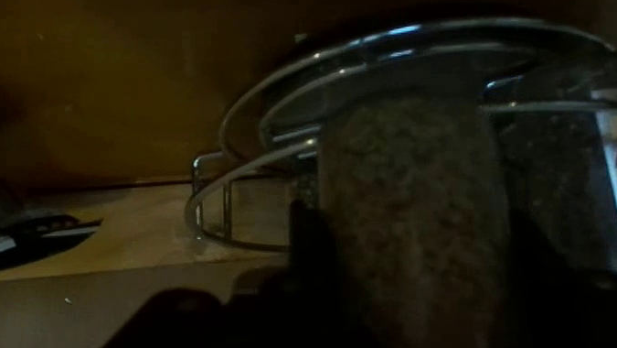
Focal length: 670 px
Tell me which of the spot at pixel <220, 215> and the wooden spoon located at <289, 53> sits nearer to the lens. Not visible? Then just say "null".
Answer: null
Give a pixel on a jar, and its distance along the optical axis in cm. Not visible? Then just say "null".
Answer: <417, 222>, 14.3 centimetres
